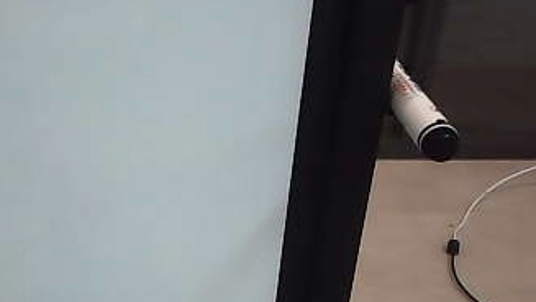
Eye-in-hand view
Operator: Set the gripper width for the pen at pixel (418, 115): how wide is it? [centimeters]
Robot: 1.6 cm.
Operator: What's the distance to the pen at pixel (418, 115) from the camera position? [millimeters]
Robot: 314 mm.
